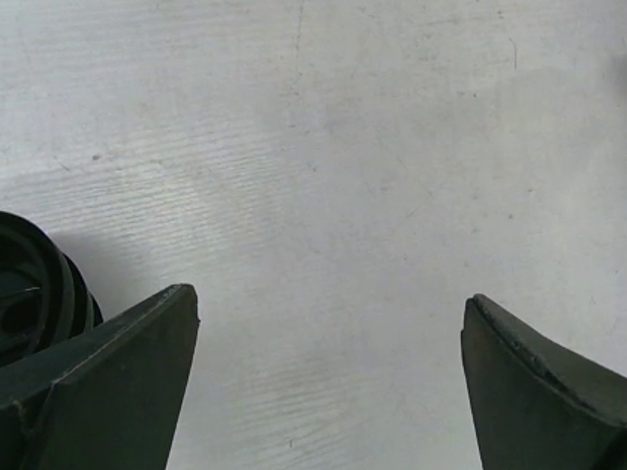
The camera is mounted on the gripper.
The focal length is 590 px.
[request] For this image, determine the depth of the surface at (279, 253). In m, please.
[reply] 0.321 meters.
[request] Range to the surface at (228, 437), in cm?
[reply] 31.3 centimeters.
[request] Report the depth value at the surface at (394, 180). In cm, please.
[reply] 33.3 centimeters.
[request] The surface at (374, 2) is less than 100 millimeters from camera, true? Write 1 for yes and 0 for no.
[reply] 0
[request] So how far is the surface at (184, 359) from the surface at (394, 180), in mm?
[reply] 213 millimeters.
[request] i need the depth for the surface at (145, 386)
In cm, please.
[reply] 11.7 centimeters.
